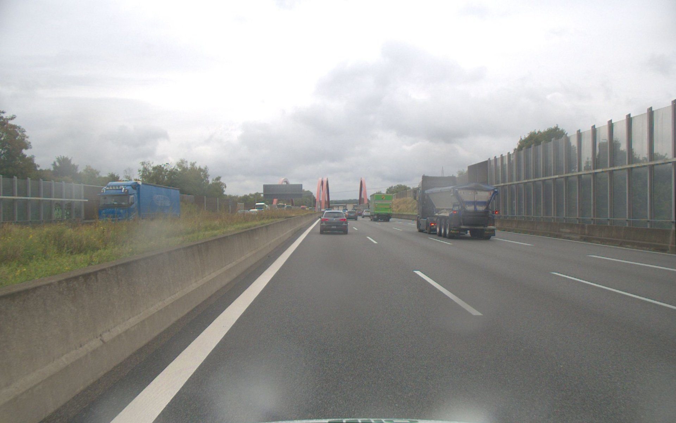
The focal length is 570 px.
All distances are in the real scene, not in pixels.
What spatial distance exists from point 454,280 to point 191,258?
6.01m

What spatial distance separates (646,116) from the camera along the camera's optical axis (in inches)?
1147

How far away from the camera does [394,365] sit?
5683 mm

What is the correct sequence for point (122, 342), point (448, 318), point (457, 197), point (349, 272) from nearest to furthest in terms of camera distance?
point (122, 342)
point (448, 318)
point (349, 272)
point (457, 197)

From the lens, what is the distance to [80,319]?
4924 millimetres

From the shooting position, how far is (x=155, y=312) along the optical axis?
686cm

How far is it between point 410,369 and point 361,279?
23.6ft

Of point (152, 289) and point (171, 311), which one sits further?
point (171, 311)

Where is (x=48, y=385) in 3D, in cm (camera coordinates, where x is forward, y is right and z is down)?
(418, -217, 124)

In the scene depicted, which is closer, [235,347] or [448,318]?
[235,347]

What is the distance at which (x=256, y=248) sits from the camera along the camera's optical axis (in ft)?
55.3

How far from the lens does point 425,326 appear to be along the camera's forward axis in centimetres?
746

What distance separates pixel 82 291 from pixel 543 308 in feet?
22.1

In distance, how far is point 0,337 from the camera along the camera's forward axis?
12.3 feet

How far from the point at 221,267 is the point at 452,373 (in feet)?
22.5

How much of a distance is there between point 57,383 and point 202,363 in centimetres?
160

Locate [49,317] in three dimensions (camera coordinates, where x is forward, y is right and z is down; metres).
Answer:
(4.41, -2.28, 0.80)

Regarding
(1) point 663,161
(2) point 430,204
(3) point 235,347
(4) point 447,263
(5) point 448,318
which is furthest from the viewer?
(2) point 430,204

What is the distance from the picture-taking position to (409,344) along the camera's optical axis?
257 inches

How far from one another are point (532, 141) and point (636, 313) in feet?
157

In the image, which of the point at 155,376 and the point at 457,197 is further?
the point at 457,197

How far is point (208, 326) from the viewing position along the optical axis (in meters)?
7.39

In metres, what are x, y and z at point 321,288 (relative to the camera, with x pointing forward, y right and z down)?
(10.99, -0.41, 1.47)
